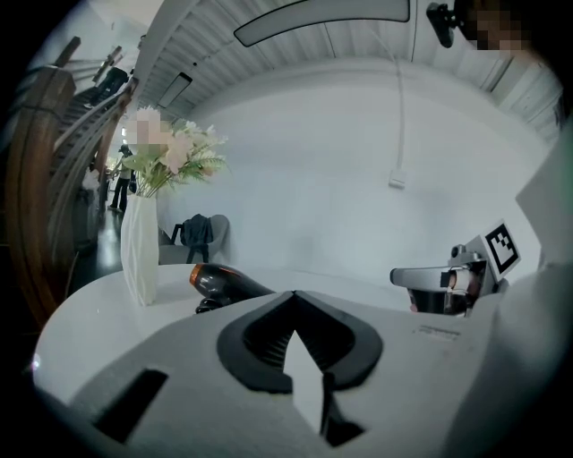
The surface at <179, 301> is how far from the surface at <205, 113>?
=> approximately 256.5 centimetres
depth of the surface at <205, 113>
=> approximately 152.4 centimetres
So which is further, the surface at <363, 148> or the surface at <206, 200>?
=> the surface at <206, 200>
the depth at the surface at <180, 259>?
=> approximately 87.6 centimetres
